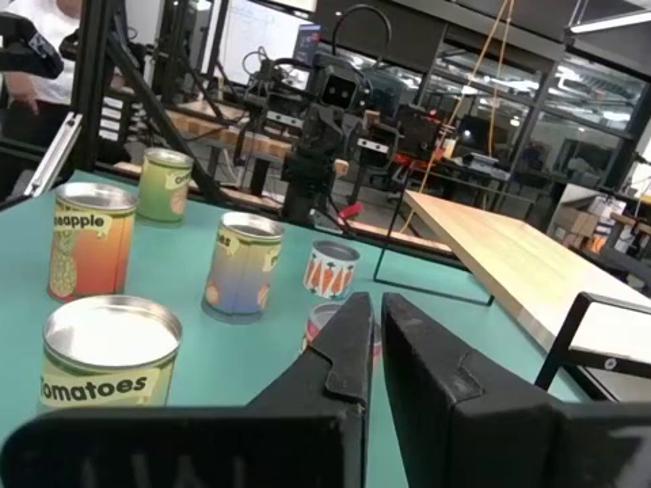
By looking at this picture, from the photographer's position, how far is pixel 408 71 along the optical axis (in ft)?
13.204

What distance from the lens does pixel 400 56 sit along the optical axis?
4002 mm

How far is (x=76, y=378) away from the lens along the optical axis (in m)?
0.206

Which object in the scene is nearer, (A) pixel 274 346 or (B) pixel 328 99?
(A) pixel 274 346

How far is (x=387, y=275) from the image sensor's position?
640mm

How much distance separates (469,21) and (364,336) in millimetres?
4452

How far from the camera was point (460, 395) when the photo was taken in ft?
0.196

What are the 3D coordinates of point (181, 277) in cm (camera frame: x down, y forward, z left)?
(3.4, 45.3, 14.6)

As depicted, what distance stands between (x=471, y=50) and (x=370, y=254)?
3.863 meters

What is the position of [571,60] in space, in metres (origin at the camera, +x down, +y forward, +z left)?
(-1.643, 3.794, -2.202)

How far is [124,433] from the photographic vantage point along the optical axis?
35 millimetres

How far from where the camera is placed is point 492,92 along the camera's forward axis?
3.898 m

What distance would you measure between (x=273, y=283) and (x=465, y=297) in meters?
0.314

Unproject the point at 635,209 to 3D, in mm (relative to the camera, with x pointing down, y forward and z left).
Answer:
(-244, 2991, -2192)

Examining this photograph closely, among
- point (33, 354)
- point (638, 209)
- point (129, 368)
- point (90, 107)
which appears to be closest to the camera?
point (129, 368)

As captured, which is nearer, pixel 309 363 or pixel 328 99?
pixel 309 363

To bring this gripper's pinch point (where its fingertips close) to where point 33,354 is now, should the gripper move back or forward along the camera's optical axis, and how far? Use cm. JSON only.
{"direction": "forward", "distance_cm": 19.5}

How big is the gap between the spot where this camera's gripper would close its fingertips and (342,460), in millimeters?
75

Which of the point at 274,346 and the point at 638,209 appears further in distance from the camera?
the point at 638,209

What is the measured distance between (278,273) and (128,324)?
1.015 ft

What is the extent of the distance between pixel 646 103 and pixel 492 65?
1377 mm

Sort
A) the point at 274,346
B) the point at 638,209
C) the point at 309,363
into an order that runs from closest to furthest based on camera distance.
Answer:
the point at 309,363 < the point at 274,346 < the point at 638,209

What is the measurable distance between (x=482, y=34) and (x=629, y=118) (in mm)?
1513

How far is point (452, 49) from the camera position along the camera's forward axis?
12.908 feet

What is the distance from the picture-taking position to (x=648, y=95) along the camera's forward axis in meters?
3.685

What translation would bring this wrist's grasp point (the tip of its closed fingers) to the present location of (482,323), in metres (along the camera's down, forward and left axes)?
(0.089, 0.474, -0.195)

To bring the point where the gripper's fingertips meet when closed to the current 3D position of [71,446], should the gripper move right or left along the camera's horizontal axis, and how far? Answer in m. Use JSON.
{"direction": "left", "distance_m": 0.035}
